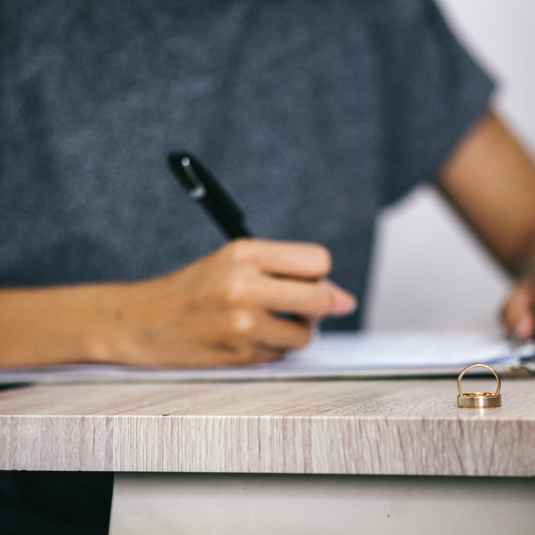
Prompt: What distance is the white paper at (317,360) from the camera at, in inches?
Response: Around 21.8 in.

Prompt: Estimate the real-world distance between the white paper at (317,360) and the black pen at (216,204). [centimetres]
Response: About 10.9 cm apart.

